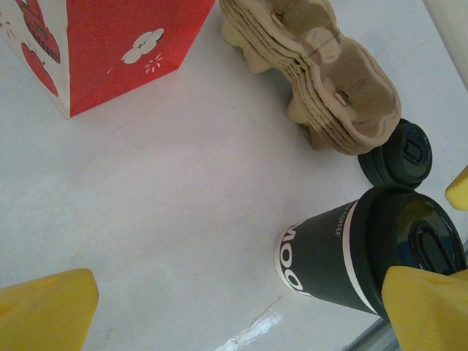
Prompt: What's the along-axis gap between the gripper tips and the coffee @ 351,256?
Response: Along the tool axis, the coffee @ 351,256 sits beyond the tool tip by 6.2 centimeters.

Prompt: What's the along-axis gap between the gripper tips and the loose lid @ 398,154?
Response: Along the tool axis, the loose lid @ 398,154 sits beyond the tool tip by 22.6 centimeters.

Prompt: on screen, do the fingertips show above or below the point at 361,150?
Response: In the photo, the fingertips are below the point at 361,150.

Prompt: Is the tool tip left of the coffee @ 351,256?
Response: Yes.

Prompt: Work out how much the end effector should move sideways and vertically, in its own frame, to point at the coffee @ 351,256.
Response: To line the gripper up with the coffee @ 351,256 in its own frame, it should move 6.7 centimeters to the right and 4.4 centimeters down.

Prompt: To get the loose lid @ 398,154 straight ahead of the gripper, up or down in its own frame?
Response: In the tool frame, the vertical direction toward the loose lid @ 398,154 is down.

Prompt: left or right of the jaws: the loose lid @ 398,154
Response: The loose lid @ 398,154 is positioned to the gripper's right.

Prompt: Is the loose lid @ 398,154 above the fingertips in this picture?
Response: Yes.

